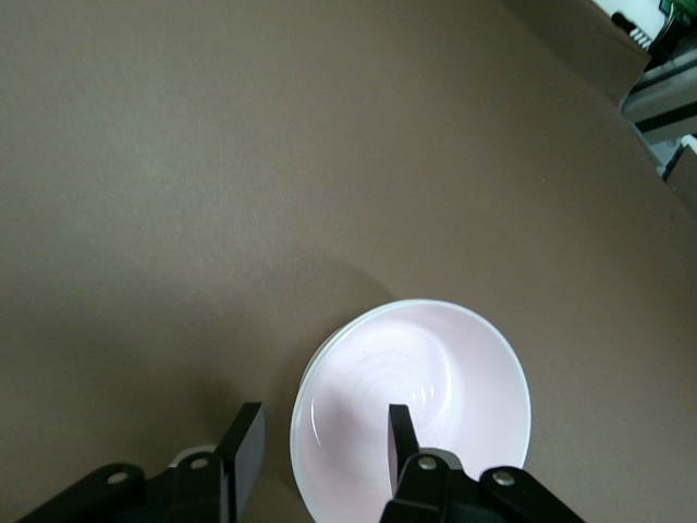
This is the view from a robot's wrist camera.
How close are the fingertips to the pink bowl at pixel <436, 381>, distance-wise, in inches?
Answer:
3.7in.
